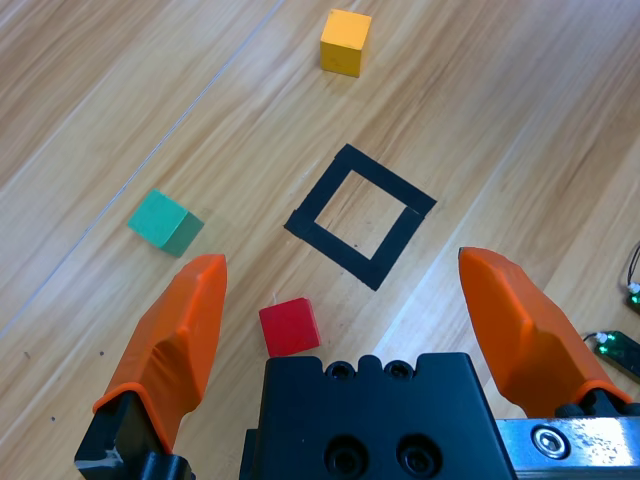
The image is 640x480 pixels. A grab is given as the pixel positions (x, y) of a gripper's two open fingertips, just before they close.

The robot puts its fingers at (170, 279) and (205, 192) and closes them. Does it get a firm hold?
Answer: Yes

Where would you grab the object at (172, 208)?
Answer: [[140, 200], [209, 250]]

